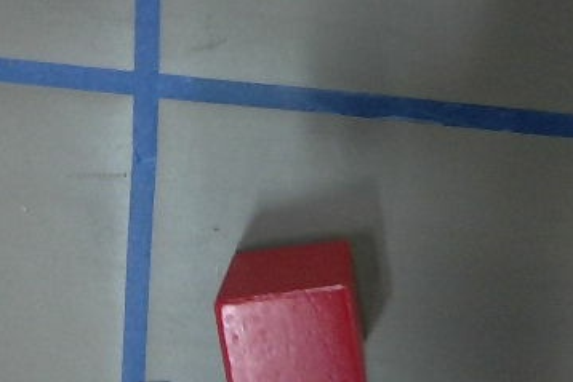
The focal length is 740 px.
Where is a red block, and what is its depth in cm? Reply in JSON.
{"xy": [287, 309], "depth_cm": 25.9}
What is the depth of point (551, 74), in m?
0.290
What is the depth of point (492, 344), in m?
0.311
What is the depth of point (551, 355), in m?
0.311
